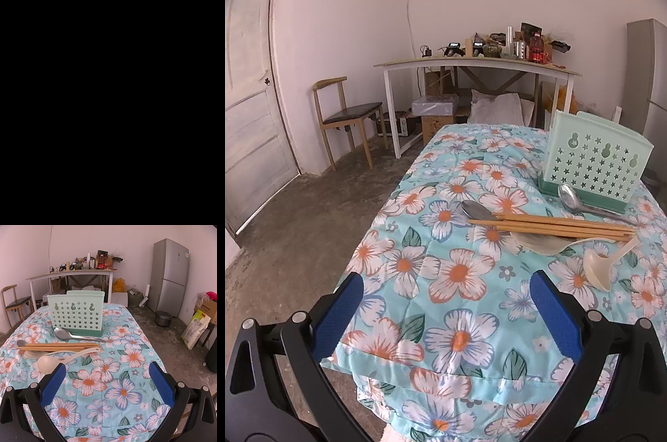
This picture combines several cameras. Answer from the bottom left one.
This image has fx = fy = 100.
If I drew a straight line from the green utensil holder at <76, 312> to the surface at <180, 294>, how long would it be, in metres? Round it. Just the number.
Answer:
2.19
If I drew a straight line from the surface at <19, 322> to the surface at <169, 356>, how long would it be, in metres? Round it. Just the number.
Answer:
2.32
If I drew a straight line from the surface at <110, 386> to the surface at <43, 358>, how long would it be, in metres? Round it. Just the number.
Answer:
0.17
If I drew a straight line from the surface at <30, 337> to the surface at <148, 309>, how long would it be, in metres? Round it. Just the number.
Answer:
2.18
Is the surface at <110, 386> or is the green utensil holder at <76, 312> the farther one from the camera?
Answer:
green utensil holder at <76, 312>
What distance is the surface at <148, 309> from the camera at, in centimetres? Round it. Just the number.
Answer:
207
